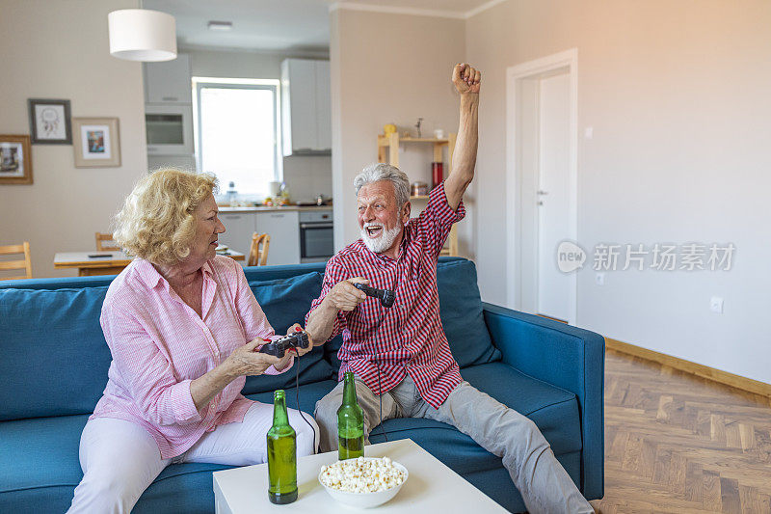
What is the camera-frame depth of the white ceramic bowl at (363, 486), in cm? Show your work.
Edges: (318, 479), (408, 477)
Physical size parallel to the image plane ~ 18.2 cm
Size in the image = sqrt((408 - 318)**2 + (479 - 477)**2) = 90 px
Focal length ~ 660 px
Depth = focal length * physical size / size in the image = 660 * 18.2 / 90 = 133.5 cm
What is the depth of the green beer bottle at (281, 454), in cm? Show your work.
Edges: (280, 389), (283, 504)
Physical size parallel to the image plane ~ 24.2 cm
Size in the image = sqrt((283 - 280)**2 + (504 - 389)**2) = 115 px
Depth = focal length * physical size / size in the image = 660 * 24.2 / 115 = 138.9 cm
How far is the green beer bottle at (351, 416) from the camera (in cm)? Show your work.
Edges: (350, 371), (351, 458)
Physical size parallel to the image plane ~ 20.6 cm
Size in the image = sqrt((351 - 350)**2 + (458 - 371)**2) = 87 px
Depth = focal length * physical size / size in the image = 660 * 20.6 / 87 = 156.3 cm
